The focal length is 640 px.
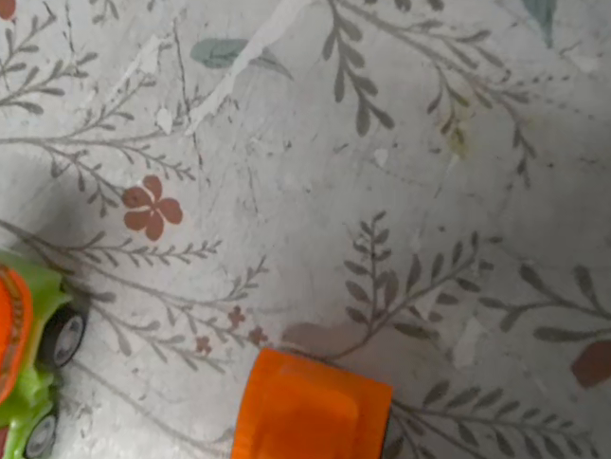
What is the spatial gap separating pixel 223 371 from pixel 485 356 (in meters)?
0.06

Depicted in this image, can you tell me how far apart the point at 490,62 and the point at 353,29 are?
3.0cm

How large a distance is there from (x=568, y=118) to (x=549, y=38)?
1.6 centimetres

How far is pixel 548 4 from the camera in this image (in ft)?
0.43

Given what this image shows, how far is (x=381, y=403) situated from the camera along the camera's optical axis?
13.0 cm

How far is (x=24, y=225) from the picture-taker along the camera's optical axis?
0.514 ft

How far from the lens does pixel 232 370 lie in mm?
148

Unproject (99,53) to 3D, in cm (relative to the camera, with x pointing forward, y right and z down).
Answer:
(15.1, -5.0, -4.0)

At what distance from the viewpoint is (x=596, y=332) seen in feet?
0.44

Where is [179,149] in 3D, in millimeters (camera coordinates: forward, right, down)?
(149, -30, -18)

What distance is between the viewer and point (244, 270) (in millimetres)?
147

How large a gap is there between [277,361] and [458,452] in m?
0.04

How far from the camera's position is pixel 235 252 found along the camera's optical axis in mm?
147

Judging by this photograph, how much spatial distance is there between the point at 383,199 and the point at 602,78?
51mm

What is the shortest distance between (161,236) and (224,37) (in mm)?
46

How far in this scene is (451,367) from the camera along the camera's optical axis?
13.9 centimetres

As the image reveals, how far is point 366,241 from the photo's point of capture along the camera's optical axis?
142 mm

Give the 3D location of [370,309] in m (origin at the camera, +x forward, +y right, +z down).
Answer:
(0.142, 0.014, 0.016)
